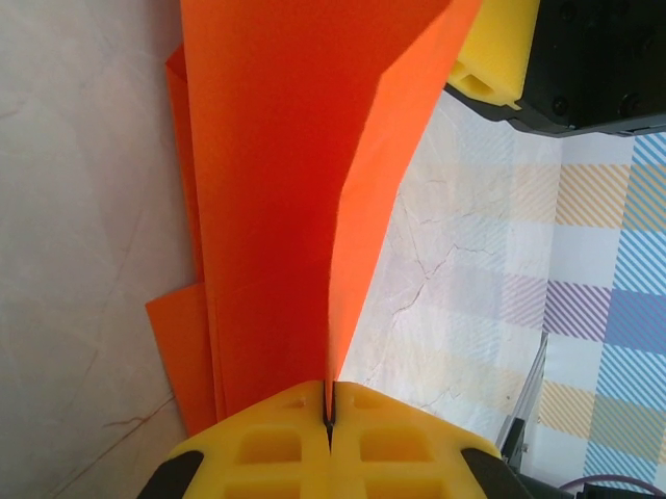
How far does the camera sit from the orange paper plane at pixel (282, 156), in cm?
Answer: Its depth is about 7.3 centimetres.
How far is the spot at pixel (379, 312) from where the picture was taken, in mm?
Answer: 149 millimetres from the camera.
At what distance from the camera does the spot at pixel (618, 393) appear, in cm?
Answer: 60.9 centimetres.
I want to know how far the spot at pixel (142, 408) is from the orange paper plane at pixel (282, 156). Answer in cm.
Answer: 5.3 centimetres or so.
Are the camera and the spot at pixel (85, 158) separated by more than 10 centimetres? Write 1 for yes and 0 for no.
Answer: 0
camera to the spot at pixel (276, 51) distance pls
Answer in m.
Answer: Roughly 0.068 metres from the viewpoint.
